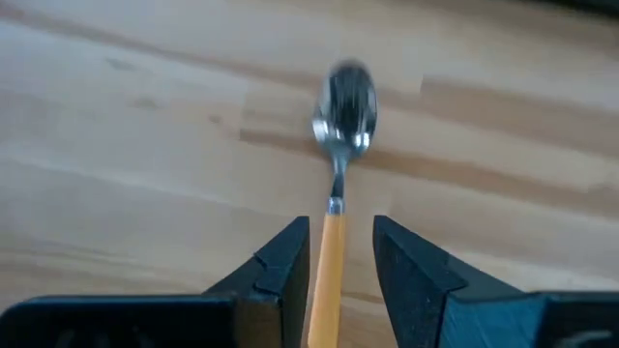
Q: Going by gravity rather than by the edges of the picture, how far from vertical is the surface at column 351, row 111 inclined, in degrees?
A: Around 81°
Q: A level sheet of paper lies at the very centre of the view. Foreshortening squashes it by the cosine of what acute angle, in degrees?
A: Around 2°
